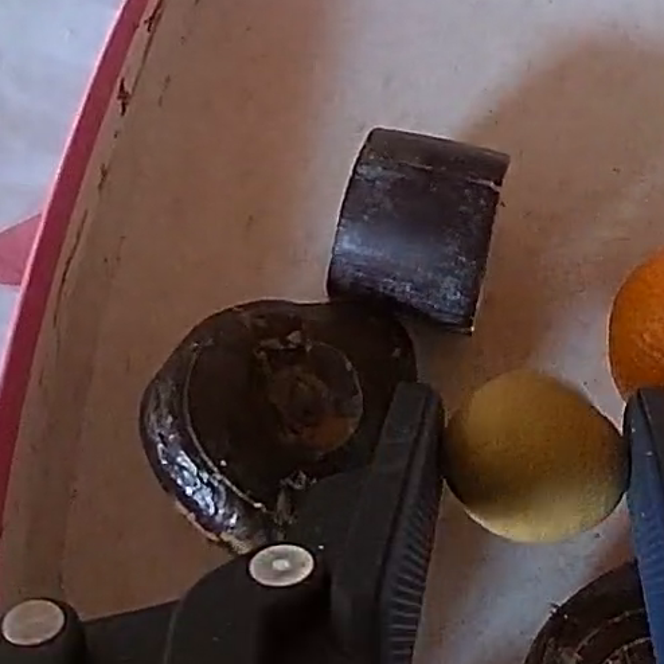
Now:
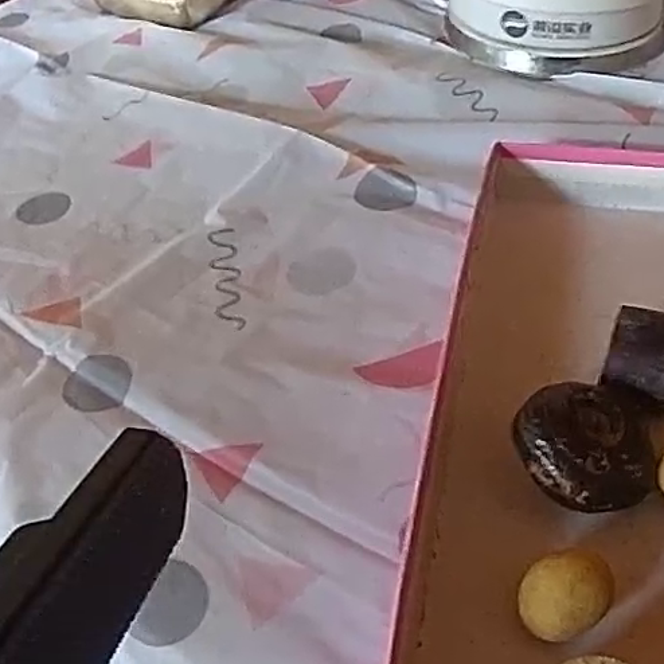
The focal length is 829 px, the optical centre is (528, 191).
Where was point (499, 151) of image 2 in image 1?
out of view
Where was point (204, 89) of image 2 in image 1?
out of view
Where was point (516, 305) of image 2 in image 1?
[221, 116]
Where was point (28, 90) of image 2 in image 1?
out of view
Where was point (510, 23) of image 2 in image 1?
out of view
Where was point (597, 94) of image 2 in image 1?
out of view
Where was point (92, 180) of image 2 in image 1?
out of view
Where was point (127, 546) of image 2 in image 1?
on the gripper
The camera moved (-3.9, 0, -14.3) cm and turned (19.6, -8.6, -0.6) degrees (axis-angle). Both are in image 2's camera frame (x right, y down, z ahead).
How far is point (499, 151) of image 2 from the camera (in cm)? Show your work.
Match in image 1: out of view, so can't triangulate
Depth by eye ~ 37.8 cm
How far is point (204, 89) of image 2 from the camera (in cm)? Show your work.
Match in image 1: out of view, so can't triangulate
Depth by eye ~ 47.6 cm
